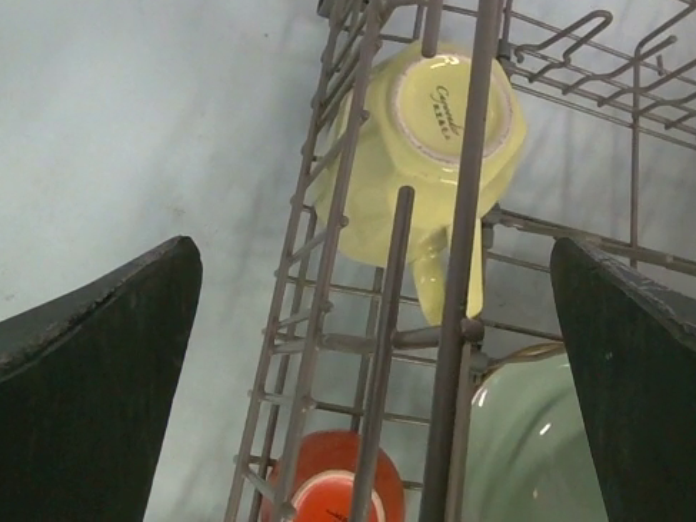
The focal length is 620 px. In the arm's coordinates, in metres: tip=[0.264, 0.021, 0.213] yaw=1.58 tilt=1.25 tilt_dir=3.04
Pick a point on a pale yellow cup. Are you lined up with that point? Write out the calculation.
Pale yellow cup: pixel (433, 142)
Spot straight below the gripper: (250, 336)
Offset right in the image ~ 0.035 m
Offset up in the image ~ 0.050 m
Image right, in the arm's axes = (cos(yaw), sin(yaw)) = (cos(1.58), sin(1.58)) = (-0.009, 1.000)
Image up, in the arm's axes = (-sin(yaw), cos(yaw)) = (-1.000, -0.009)
Move = offset right * image right + offset up * image up = 0.035 * (-0.009, 1.000) + 0.050 * (-1.000, -0.009) = (-0.050, 0.035) m
Target = tip + move = (0.264, 0.021) + (-0.050, 0.035) = (0.214, 0.056) m
Distance to move = sqrt((-0.050)**2 + 0.035**2) = 0.061 m
Lined up (within 0.02 m)? 0.061 >= 0.02, so no
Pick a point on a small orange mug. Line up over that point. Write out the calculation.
Small orange mug: pixel (332, 486)
Spot straight below the gripper: (250, 336)
Offset right in the image ~ 0.022 m
Offset up in the image ~ -0.065 m
Image right, in the arm's axes = (cos(yaw), sin(yaw)) = (cos(1.58), sin(1.58)) = (-0.009, 1.000)
Image up, in the arm's axes = (-sin(yaw), cos(yaw)) = (-1.000, -0.009)
Move = offset right * image right + offset up * image up = 0.022 * (-0.009, 1.000) + (-0.065) * (-1.000, -0.009) = (0.065, 0.023) m
Target = tip + move = (0.264, 0.021) + (0.065, 0.023) = (0.329, 0.044) m
Distance to move = sqrt(0.065**2 + 0.023**2) = 0.069 m
Lined up already (within 0.02 m)? 0.069 >= 0.02, so no
